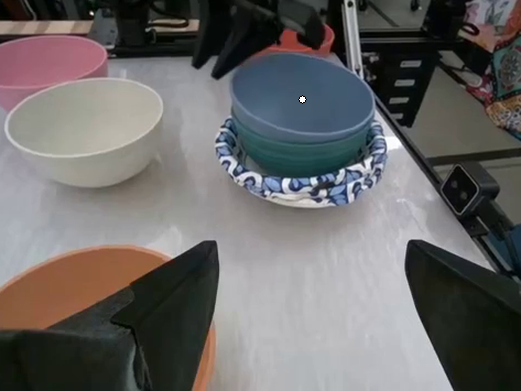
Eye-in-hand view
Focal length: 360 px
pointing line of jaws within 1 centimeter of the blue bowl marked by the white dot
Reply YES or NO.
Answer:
NO
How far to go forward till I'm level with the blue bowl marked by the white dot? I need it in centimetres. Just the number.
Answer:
32.3
